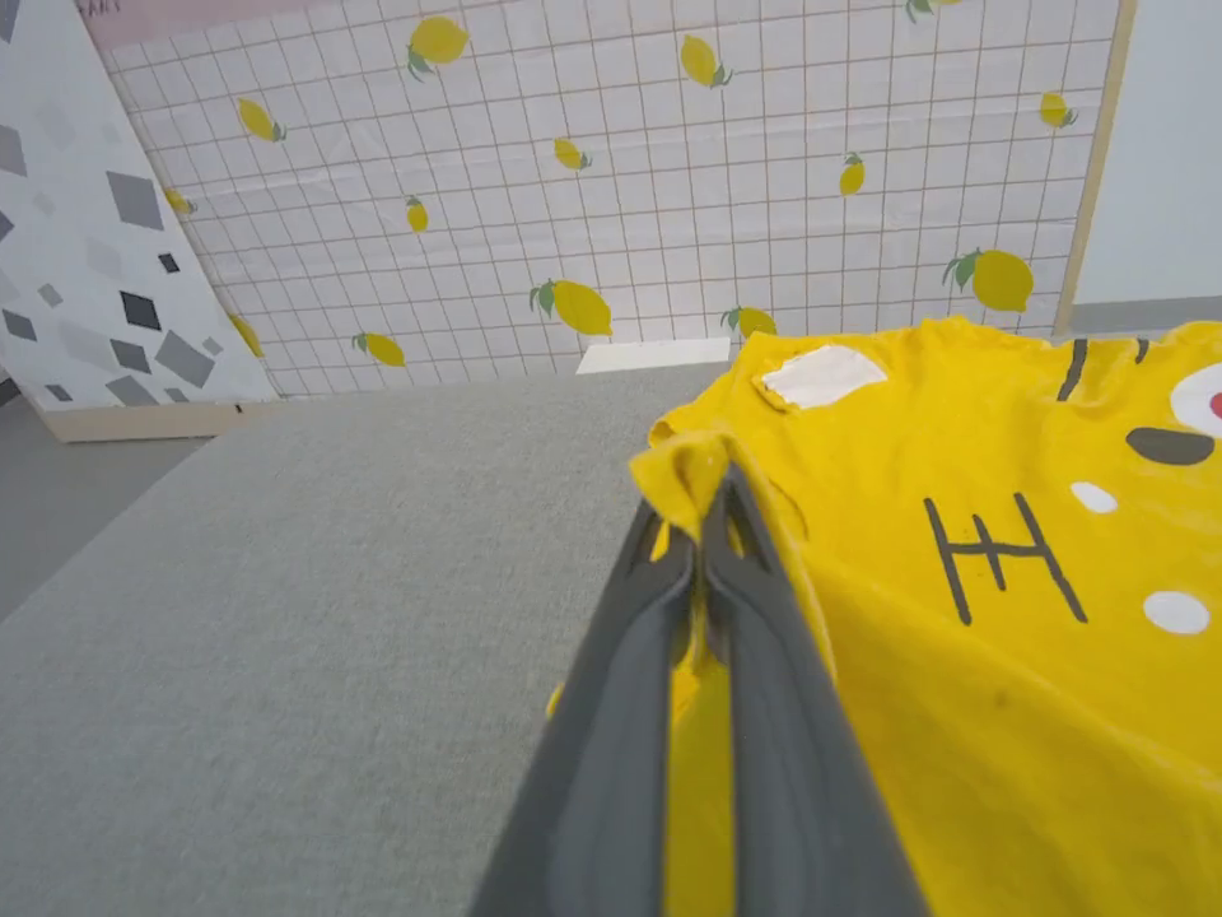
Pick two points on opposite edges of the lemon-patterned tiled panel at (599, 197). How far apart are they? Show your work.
True size ≈ 125.0 cm
Edges: (183, 197), (1094, 197)
Size in pixels = 1094 - 183 = 911 px
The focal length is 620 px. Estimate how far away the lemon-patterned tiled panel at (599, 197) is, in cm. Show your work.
Distance = focal length × true size / size in pixels = 620 × 125.0 / 911 = 85.1 cm
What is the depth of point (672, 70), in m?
0.74
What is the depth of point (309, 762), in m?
0.21
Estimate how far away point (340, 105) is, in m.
0.80
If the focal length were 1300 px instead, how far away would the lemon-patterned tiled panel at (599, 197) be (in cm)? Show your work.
Distance = focal length × true size / size in pixels = 1300 × 125.0 / 911 = 178.4 cm
